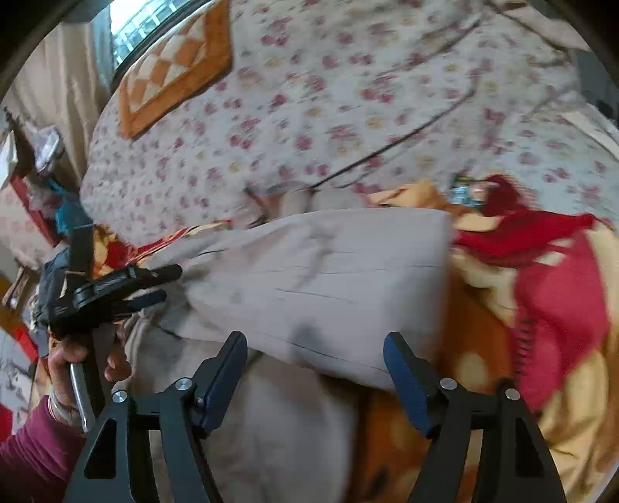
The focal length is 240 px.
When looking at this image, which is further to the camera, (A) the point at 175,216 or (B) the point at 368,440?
(A) the point at 175,216

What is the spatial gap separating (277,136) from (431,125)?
25.4 cm

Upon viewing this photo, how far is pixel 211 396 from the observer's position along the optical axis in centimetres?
7.1

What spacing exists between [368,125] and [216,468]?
0.466 metres

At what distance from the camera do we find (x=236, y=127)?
0.379 m

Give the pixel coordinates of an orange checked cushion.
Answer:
(174, 66)

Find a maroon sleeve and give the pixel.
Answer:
[30,453]

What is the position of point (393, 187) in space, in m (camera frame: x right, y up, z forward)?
(0.130, 0.136, 0.347)

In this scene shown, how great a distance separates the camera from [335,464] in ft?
0.401

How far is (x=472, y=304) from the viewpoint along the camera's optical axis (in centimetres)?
19.1

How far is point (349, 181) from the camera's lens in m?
0.360

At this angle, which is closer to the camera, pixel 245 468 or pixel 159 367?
pixel 245 468

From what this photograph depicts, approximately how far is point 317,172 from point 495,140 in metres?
0.308

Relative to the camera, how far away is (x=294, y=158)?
0.366 m

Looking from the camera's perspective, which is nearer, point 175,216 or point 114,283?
point 114,283

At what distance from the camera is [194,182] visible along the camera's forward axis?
0.441 metres

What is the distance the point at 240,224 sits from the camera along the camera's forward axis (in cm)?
39.7

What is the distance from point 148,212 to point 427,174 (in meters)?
0.652

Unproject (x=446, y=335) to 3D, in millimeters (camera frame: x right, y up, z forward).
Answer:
(117, -53, 180)
